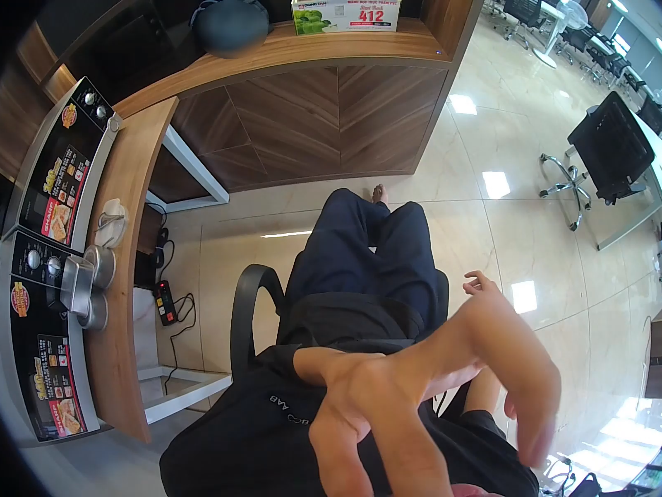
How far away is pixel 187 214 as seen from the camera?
1351 mm

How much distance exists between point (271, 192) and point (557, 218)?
5.902ft

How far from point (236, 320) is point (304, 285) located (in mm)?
179

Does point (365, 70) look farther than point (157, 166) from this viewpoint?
No

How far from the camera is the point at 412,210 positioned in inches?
27.78

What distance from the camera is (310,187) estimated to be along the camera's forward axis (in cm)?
133.7

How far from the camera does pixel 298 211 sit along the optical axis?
4.227 ft

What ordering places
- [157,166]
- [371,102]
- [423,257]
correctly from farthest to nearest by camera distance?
[157,166]
[371,102]
[423,257]

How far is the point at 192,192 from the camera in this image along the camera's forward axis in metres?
1.240

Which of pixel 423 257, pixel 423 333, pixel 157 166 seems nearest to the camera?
pixel 423 333

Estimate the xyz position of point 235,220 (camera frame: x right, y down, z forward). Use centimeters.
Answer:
(-52.5, -15.3, 132.5)

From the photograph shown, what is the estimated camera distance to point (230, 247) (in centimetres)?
125.9

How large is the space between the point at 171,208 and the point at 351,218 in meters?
1.249

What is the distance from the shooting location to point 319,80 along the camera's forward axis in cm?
69.3

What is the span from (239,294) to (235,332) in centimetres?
8.1

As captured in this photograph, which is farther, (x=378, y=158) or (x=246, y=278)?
(x=378, y=158)

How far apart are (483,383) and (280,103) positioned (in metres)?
1.002

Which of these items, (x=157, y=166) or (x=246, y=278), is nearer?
(x=246, y=278)

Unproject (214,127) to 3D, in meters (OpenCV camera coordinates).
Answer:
(-0.464, -0.469, 0.837)

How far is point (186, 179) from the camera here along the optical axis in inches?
46.86

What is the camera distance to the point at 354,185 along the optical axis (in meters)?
1.325

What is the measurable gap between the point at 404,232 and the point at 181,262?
1218 millimetres

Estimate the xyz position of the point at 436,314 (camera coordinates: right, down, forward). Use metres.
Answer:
(0.259, 0.165, 0.578)
